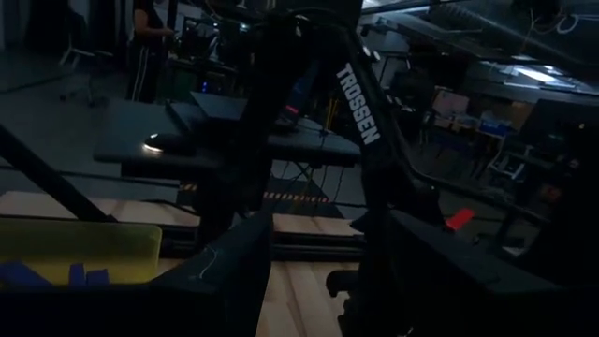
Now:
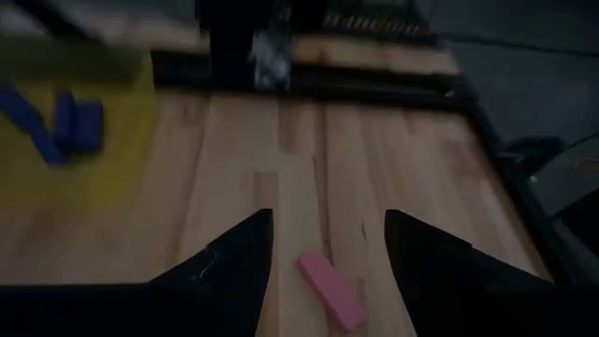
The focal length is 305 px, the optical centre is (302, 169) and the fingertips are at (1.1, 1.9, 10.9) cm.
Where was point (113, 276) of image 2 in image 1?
out of view
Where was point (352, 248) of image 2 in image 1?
out of view
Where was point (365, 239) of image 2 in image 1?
out of view
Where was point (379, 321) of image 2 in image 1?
out of view
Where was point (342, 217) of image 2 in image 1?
out of view
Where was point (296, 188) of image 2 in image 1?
[282, 329]
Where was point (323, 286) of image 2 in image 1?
out of view
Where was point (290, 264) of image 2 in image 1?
out of view
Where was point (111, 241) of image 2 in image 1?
out of view
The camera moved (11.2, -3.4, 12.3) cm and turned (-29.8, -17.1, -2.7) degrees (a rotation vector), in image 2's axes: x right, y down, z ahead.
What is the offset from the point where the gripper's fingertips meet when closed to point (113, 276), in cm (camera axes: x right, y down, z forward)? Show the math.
Match in image 1: out of view, so can't triangulate
Depth ≈ 27.0 cm
Right of the camera ≈ -16.9 cm
Down from the camera ≈ 9.6 cm
Offset = (right, down, depth) - fingertips = (-16.9, 9.6, 27.0) - (1.1, 1.9, 10.9) = (-18.0, 7.7, 16.1) cm
Would closing now pinch that exact spot? no
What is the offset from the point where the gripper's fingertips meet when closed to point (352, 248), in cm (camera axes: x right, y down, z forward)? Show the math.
Match in image 1: out of view, so can't triangulate
Depth ≈ 31.7 cm
Right of the camera = (x - centre x) × depth / focal length = (352 - 302) × 31.7 / 305 = 5.2 cm
Down from the camera = (y - centre y) × depth / focal length = (248 - 169) × 31.7 / 305 = 8.2 cm
Offset = (right, down, depth) - fingertips = (5.2, 8.2, 31.7) - (1.1, 1.9, 10.9) = (4.1, 6.3, 20.8) cm
Would closing now pinch that exact spot? no
